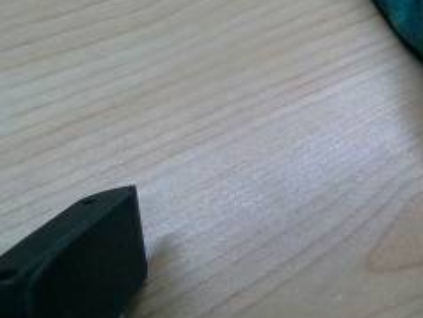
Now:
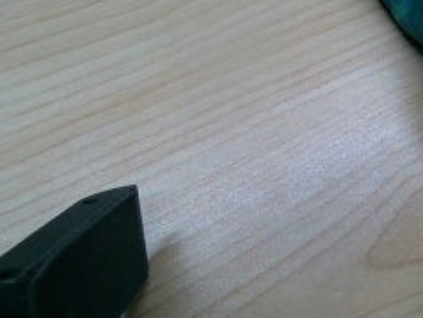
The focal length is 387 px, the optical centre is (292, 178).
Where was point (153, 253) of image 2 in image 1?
[153, 257]
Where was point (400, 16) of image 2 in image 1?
[398, 23]
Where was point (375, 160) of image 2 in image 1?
[374, 165]
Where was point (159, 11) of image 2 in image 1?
[158, 14]
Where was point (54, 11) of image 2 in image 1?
[51, 12]
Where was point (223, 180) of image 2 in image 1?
[223, 183]
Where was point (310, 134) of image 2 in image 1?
[309, 138]
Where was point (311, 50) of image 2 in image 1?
[311, 55]
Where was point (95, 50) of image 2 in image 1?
[93, 52]
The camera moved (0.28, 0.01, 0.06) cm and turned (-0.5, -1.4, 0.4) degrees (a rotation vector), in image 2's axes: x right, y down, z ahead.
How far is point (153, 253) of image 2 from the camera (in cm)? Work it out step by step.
Match in image 1: (153, 257)
Lens distortion: small
Without the rotation = (153, 257) rotated by (0.5, 1.4, -0.4) degrees = (164, 254)
Shift in x = 164 - 153 = 11 px
Pixels from centre = 164 - 292 = -128 px
Depth = (focal length * move right - pixels from centre * move ahead) / shift = (387 * 0.28 - (-128) * 0.06) / 11 = (108.36 - (-7.68)) / 11 = 116.04 / 11 = 10.5 cm
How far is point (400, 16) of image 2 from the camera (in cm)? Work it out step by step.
Match in image 1: (398, 23)
Lens distortion: small
Without the rotation = (398, 23) rotated by (0.5, 1.4, -0.4) degrees = (408, 17)
Shift in x = 408 - 400 = 8 px, too small to triangulate
Depth by eye: about 12.9 cm
